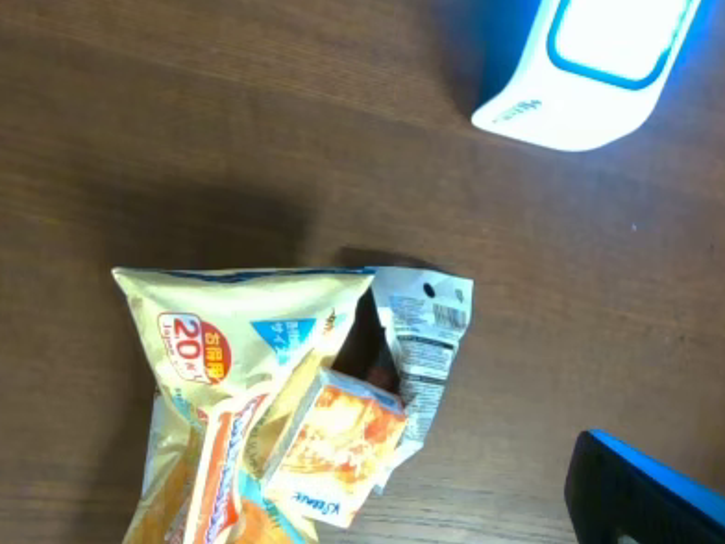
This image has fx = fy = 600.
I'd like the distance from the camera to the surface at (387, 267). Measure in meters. 0.361
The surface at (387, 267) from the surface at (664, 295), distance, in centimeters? 21.3
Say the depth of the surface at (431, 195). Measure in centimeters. 38.5
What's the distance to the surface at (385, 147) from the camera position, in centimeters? 37.4
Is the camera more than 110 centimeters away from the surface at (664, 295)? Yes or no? No.
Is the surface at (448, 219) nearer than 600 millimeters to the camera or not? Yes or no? Yes.
